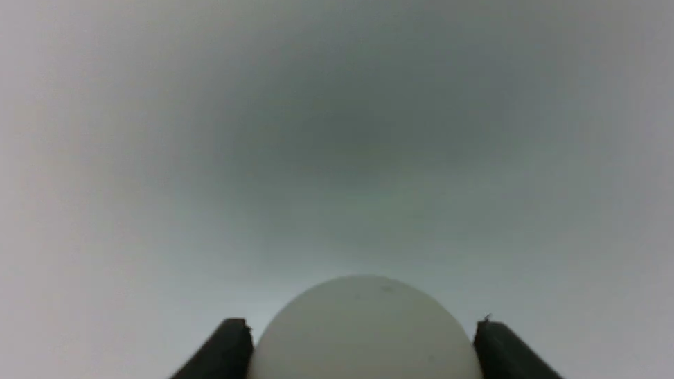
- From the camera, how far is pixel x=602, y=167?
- It's roughly 164 millimetres from the lens.
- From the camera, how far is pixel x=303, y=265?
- It's roughly 176 millimetres from the lens.
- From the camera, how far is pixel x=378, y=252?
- It's roughly 173 millimetres from the lens.
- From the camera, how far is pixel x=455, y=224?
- It's roughly 170 millimetres from the lens.
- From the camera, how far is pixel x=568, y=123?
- It's roughly 162 millimetres from the lens.
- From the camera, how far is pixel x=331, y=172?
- It's roughly 170 millimetres from the lens.
